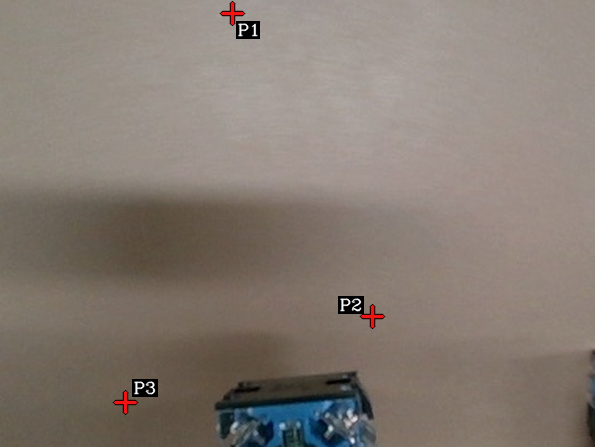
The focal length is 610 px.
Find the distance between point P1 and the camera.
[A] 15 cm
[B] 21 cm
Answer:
[B]
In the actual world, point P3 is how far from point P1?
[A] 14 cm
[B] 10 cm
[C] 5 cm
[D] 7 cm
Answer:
[A]
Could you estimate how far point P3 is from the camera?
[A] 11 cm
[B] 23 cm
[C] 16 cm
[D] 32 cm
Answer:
[B]
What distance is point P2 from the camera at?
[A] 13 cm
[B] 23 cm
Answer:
[B]
